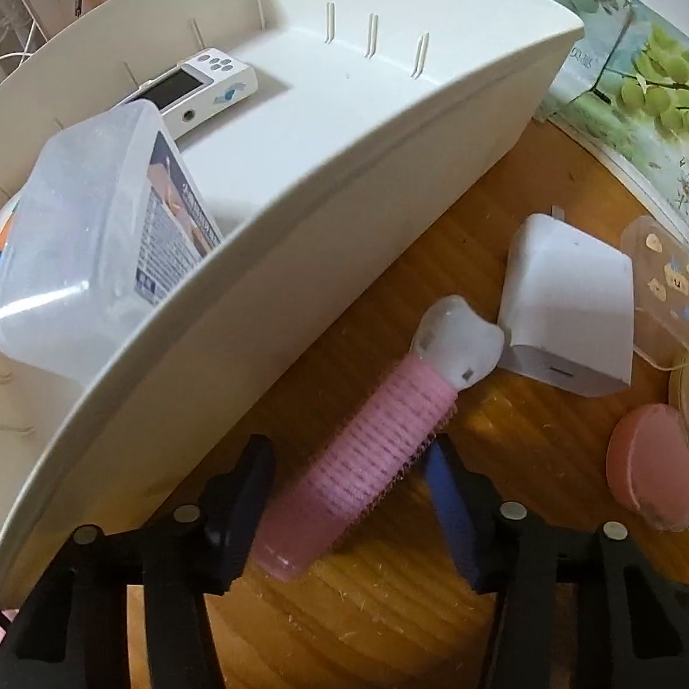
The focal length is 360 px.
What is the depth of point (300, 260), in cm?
6.7
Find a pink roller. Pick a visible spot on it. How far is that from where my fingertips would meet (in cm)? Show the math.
Where the fingertips would meet: pixel (345, 444), depth ~ 13.1 cm
Pink roller: pixel (411, 404), depth ~ 10.3 cm
Ahead = object depth - fingertip depth = 10.3 - 13.1 = -2.8 cm
Right of the fingertips ~ 1.9 cm
Down from the fingertips ~ -1.9 cm
Total distance = sqrt(ahead**2 + right**2 + down**2) = sqrt((-2.8)**2 + 1.9**2 + (-1.9)**2) = 3.9 cm
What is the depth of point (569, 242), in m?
0.111
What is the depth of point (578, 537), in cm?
6.5
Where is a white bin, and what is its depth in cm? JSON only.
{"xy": [402, 76], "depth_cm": 17.3}
